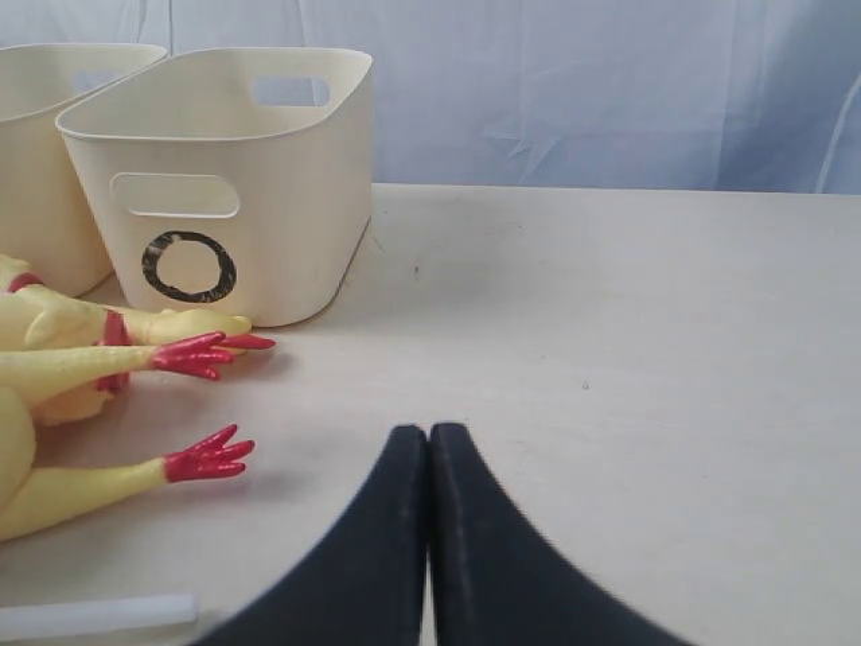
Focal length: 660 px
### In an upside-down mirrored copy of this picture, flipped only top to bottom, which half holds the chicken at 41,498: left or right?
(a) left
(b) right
(a) left

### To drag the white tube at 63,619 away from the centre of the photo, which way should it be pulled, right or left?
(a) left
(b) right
(a) left

